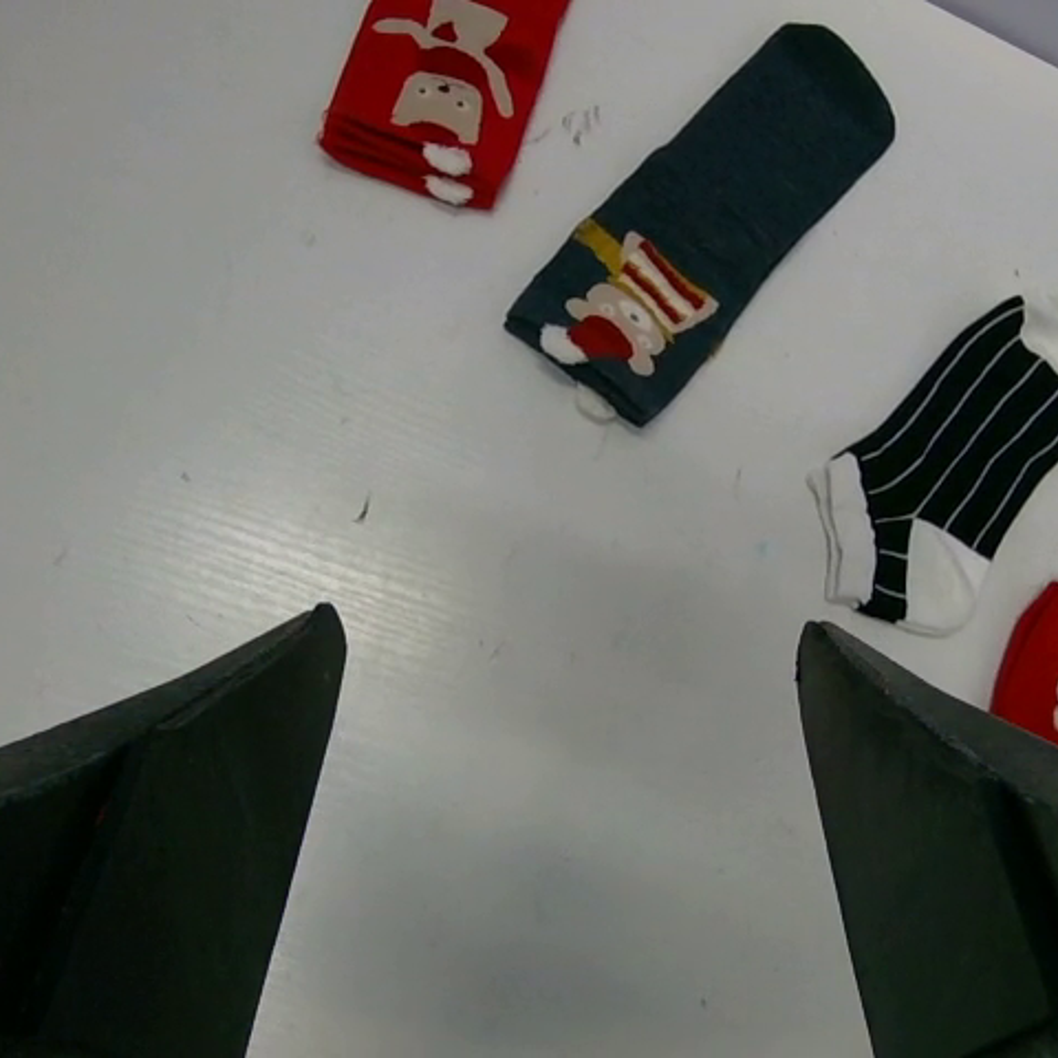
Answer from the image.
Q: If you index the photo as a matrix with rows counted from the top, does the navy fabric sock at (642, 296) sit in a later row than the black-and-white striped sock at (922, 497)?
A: No
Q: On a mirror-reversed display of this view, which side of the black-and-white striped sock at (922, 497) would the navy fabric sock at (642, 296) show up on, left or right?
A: Right
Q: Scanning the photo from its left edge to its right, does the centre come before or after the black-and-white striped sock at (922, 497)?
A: Before
